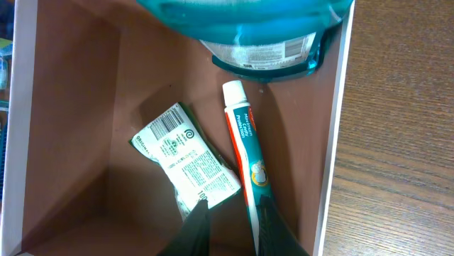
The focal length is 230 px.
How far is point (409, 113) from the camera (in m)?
0.171
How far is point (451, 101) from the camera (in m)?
0.165
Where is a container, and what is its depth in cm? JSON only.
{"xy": [106, 67], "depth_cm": 21.5}
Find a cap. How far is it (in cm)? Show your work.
Position in the image: (232, 87)
Opposite edges: (230, 82), (236, 103)
Size in pixels = sqrt((236 - 230)**2 + (103 - 82)**2) = 22 px
True size ~ 1.8 cm
Depth = focal length * true size / size in pixels = 230 * 1.8 / 22 = 18.8 cm
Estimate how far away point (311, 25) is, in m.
0.086
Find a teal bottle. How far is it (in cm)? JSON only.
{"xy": [265, 36], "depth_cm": 9.0}
